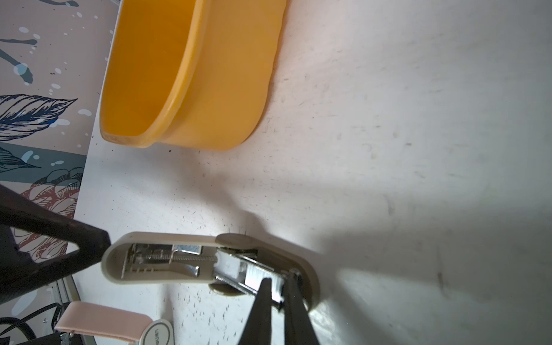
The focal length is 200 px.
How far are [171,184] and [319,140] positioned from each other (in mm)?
173

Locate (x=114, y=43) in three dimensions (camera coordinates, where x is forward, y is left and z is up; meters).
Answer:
(0.186, 0.149, 0.111)

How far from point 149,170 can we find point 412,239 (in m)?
0.282

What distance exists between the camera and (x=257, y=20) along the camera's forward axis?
0.115m

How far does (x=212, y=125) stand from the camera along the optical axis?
0.113 metres

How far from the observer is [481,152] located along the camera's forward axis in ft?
0.237

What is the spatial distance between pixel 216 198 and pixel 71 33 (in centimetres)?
72.9

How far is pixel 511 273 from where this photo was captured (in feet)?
0.213

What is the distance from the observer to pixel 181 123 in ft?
0.331

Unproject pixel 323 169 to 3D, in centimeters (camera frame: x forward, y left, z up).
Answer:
(10.9, -2.6, 0.2)

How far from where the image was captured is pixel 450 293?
2.89 inches

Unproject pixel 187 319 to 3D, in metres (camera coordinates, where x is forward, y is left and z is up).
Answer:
(0.169, 0.074, -0.115)

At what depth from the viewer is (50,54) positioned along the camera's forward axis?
519 mm

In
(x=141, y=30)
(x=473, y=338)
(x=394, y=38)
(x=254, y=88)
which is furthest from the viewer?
(x=141, y=30)

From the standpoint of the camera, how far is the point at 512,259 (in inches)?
2.57

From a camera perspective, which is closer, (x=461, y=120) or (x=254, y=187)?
(x=461, y=120)

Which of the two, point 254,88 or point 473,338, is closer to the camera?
point 473,338

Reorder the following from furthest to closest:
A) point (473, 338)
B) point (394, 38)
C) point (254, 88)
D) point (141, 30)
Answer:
point (141, 30), point (254, 88), point (394, 38), point (473, 338)

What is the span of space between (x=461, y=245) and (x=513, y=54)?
6.6cm

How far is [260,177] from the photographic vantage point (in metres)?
0.136

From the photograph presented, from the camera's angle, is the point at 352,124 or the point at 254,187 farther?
the point at 254,187

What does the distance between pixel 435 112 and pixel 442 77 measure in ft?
0.045

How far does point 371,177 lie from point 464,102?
0.042m
